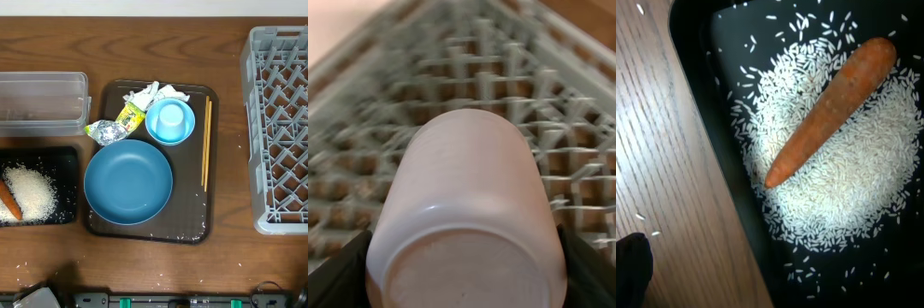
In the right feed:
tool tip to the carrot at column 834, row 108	12.1 centimeters
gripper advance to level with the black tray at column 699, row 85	11.6 centimeters
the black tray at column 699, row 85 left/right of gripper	left
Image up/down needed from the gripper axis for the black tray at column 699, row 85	up
